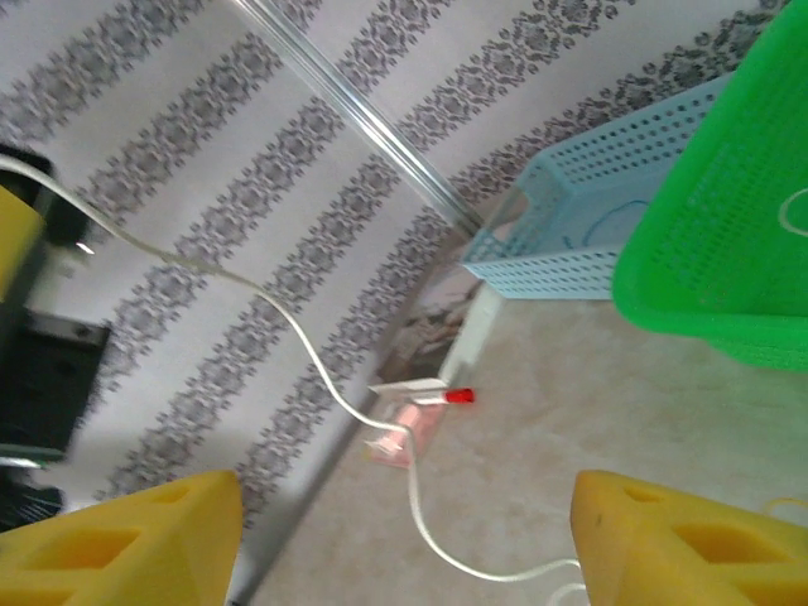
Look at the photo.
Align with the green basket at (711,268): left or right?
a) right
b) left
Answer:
a
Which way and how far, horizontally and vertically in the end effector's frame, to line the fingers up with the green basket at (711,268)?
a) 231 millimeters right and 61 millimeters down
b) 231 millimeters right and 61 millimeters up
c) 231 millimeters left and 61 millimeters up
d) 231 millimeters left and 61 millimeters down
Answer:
a
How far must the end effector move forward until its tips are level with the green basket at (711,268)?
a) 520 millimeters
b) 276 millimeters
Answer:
b
